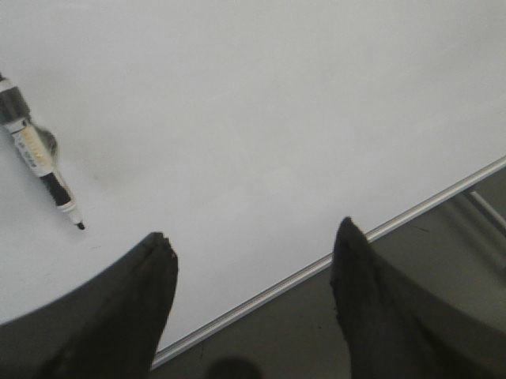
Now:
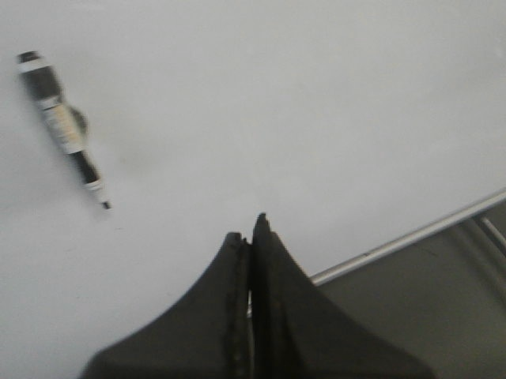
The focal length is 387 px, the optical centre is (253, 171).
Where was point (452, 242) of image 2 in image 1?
[443, 216]
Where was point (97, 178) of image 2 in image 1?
[69, 199]
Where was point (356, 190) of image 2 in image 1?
[340, 183]
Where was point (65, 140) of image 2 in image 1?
[34, 164]
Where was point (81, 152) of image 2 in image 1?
[52, 174]
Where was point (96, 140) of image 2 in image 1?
[66, 159]
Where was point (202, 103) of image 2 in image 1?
[173, 112]
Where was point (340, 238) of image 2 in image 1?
[327, 232]
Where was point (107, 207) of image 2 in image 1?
[82, 227]
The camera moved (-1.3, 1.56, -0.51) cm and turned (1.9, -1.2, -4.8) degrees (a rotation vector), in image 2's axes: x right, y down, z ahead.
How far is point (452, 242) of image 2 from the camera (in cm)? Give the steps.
In image 1: (443, 216)
Lens distortion: small
Corrected for the turn = (443, 216) rotated by (-1.9, 1.2, 4.8) degrees = (449, 246)
Disparity in y = 246 - 242 = 4 px, too small to triangulate
Depth by eye ≈ 129.3 cm
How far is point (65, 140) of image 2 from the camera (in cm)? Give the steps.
In image 1: (34, 164)
Lens distortion: small
Corrected for the turn = (34, 164) rotated by (-1.9, 1.2, 4.8) degrees = (46, 159)
Disparity in x = 46 - 65 = -19 px
Pixels from centre = 46 - 253 = -207 px
Depth = (focal length × move right - pixels from centre × move ahead) / disparity = (387 × (-1.3) - (-207) × (-0.51)) / (-19) = (-503.1 - 105.57) / (-19) = -608.67 / (-19) = 32.0 cm
